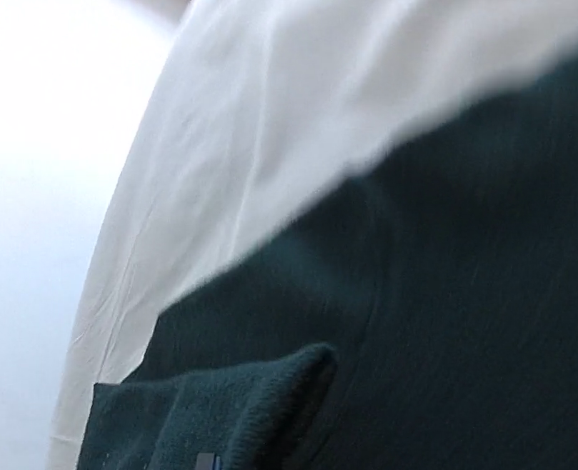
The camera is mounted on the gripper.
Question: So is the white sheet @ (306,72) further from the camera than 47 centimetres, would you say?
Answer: No.

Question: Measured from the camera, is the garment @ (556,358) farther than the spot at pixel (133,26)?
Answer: No.

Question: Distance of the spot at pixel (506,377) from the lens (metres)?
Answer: 0.119

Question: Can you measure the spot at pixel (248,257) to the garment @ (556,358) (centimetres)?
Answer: 16.7

